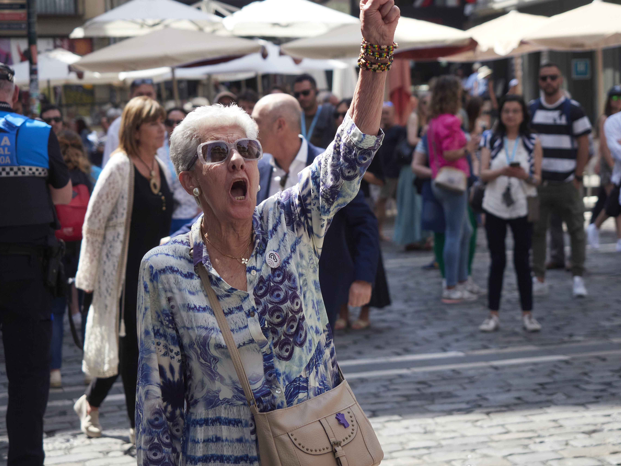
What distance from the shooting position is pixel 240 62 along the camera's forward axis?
14.8 metres

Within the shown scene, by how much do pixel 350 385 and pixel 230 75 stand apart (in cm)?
1439

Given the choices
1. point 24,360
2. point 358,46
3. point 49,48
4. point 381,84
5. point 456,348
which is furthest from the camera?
point 49,48

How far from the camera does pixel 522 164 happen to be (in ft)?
26.7

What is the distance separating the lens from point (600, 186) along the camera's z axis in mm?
11522

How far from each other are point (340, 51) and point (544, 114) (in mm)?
2497

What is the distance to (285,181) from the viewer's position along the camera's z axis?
4.62 m

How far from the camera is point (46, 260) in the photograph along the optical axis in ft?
15.3

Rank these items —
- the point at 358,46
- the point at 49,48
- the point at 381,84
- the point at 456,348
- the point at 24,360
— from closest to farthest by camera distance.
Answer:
1. the point at 381,84
2. the point at 24,360
3. the point at 456,348
4. the point at 358,46
5. the point at 49,48

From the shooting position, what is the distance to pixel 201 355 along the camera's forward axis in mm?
2474

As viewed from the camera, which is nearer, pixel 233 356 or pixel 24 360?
pixel 233 356

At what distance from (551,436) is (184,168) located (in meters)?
3.50

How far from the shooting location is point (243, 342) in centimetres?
244

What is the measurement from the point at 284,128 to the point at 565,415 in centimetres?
270

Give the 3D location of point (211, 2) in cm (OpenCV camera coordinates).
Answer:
(-189, -439, 1612)

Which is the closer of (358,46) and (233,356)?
(233,356)

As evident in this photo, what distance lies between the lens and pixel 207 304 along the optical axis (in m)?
2.47

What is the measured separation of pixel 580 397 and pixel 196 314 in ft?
13.8

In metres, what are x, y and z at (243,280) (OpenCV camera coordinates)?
(-0.20, 0.14, 2.53)

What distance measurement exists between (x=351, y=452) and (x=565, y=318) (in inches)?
252

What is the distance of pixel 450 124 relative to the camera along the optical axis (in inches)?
358

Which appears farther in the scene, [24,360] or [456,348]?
[456,348]

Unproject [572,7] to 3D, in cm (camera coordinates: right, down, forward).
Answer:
(780, -670, 2516)
